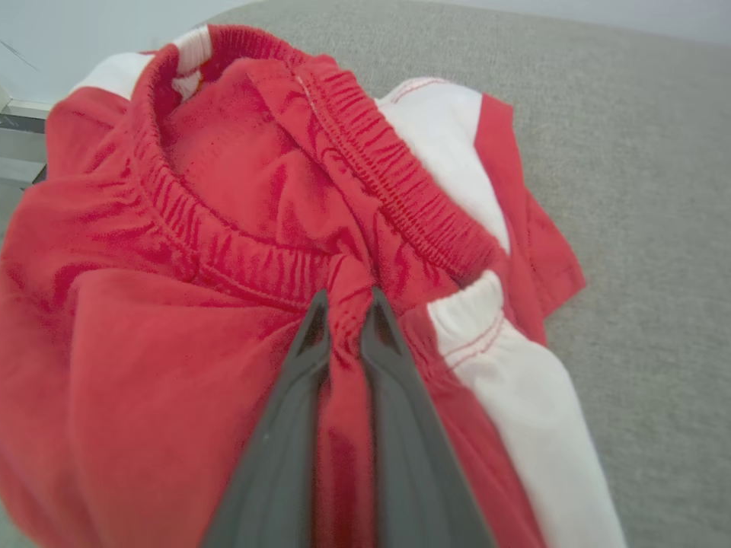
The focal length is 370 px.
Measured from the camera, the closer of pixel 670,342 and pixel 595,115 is pixel 670,342.
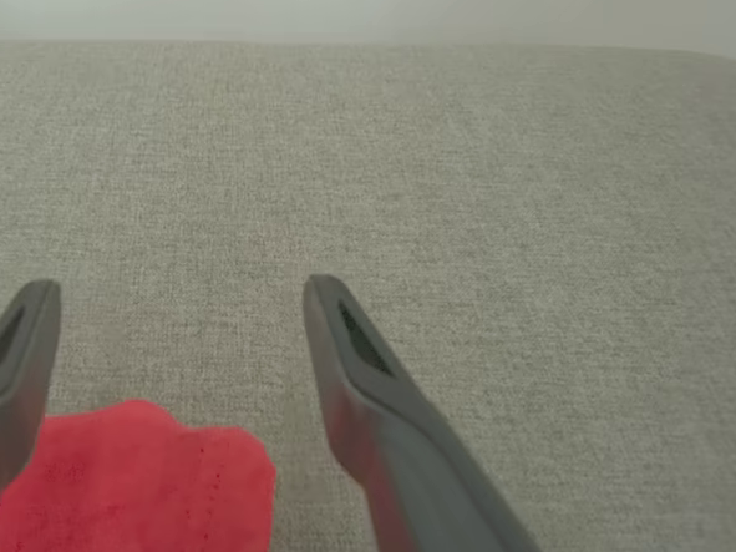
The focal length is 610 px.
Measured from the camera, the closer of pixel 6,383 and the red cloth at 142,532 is pixel 6,383.
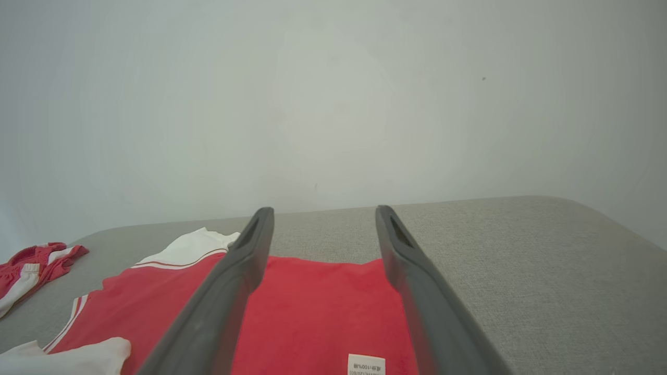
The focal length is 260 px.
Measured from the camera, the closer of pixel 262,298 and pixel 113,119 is pixel 262,298.
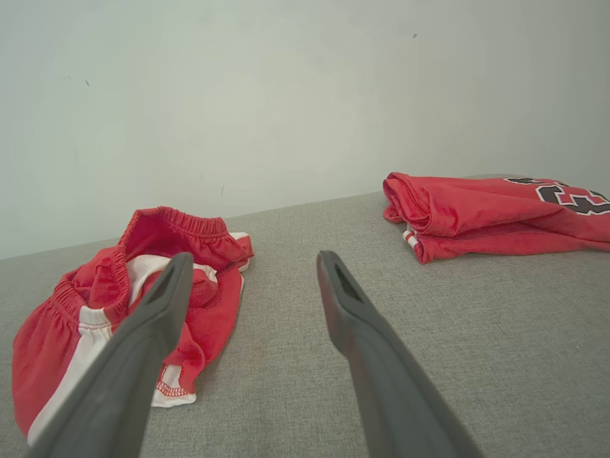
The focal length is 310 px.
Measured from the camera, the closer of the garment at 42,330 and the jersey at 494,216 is the garment.
